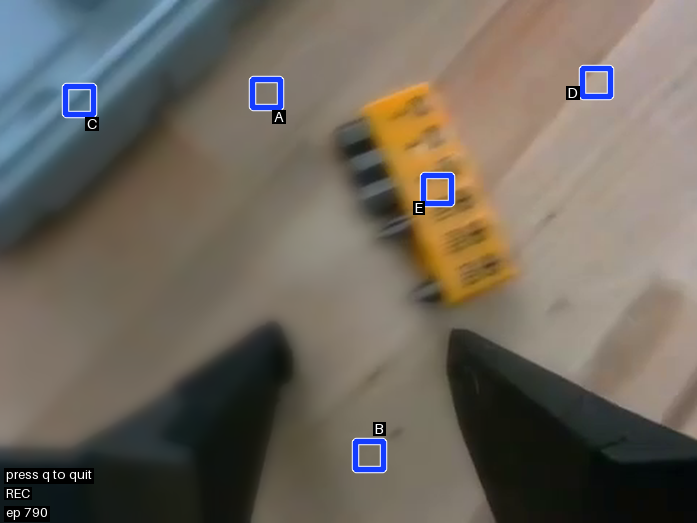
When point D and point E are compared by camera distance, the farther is point D.
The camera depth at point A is 11.4 cm.
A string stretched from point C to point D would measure 12.5 cm.
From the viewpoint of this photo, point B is 10.6 cm away.
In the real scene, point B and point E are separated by 6.2 cm, point to point.
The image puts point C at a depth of 8.6 cm.
